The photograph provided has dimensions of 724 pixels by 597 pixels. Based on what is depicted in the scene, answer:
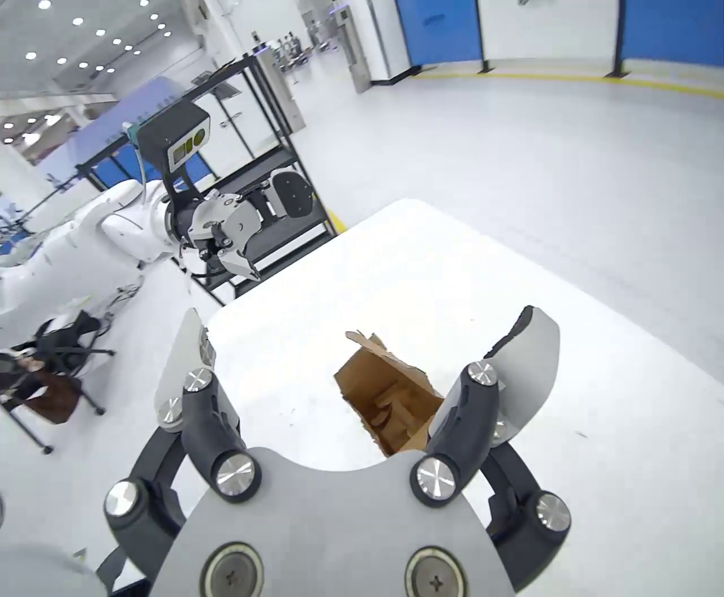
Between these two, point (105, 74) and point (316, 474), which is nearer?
point (316, 474)

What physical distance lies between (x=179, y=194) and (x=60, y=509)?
7.410ft

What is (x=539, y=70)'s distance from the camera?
2320 mm

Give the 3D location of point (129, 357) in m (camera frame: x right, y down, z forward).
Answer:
(-1.680, 0.449, 2.148)

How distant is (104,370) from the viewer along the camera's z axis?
219.1cm

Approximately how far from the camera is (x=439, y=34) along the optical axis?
9.737 ft

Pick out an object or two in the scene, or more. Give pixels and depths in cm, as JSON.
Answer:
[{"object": "black metal rack", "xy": [253, 176], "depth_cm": 127.9}, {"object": "carton", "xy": [389, 402], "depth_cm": 34.7}]

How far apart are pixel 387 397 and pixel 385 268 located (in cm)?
26.6

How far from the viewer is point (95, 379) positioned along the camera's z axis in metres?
2.17

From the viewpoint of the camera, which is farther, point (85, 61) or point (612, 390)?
point (85, 61)

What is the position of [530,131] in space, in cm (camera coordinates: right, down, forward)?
(130.8, -118.1, 178.6)

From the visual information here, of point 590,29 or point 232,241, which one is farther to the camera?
point 590,29

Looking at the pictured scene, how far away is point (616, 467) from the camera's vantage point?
23.7 centimetres

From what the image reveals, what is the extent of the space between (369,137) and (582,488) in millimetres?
3306

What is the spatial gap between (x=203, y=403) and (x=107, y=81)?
6157 mm

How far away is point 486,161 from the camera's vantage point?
5.840 feet

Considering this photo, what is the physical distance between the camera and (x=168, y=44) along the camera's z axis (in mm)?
3851

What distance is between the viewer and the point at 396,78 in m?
3.73
